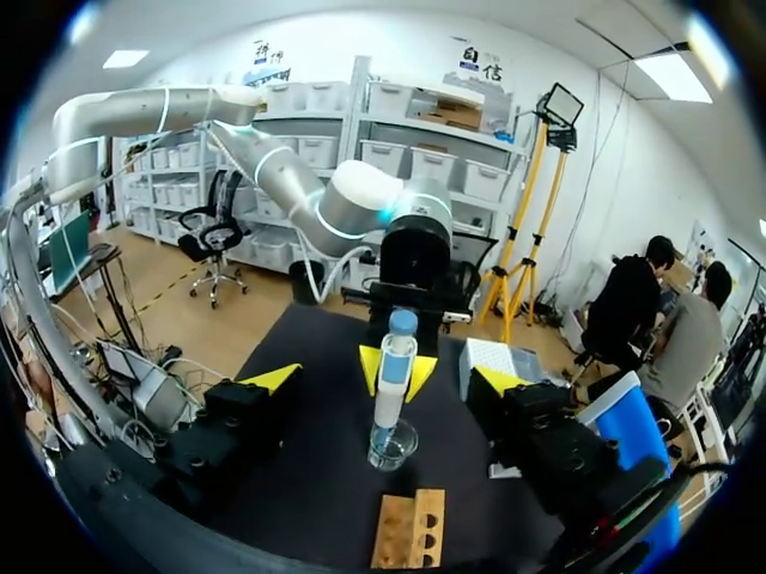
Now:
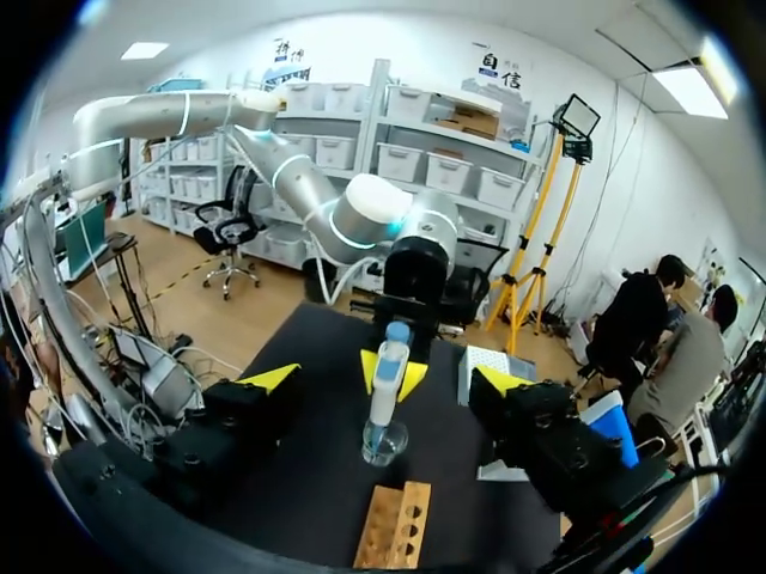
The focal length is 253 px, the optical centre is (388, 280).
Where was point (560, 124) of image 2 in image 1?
[544, 114]
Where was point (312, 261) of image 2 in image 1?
[300, 263]
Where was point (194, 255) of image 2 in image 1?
[180, 264]
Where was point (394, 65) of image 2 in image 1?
[374, 61]
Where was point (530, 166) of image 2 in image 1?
[515, 157]
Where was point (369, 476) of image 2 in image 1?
[377, 481]
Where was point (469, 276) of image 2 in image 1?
[460, 270]
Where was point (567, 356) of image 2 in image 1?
[562, 346]
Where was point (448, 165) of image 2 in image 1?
[432, 159]
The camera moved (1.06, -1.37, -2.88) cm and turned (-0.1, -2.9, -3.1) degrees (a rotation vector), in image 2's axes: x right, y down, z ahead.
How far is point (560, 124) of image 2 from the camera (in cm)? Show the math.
Match in image 1: (544, 114)
Lens distortion: too large to triangulate
Estimated depth ≈ 97.4 cm
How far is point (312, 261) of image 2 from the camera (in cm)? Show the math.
Match in image 1: (300, 263)
Lens distortion: small
With the camera's turn undone = (300, 263) rotated by (0.1, 2.9, 3.1) degrees = (315, 259)
Shift in x = 315 - 312 = 3 px, too small to triangulate
Estimated depth ≈ 187.5 cm
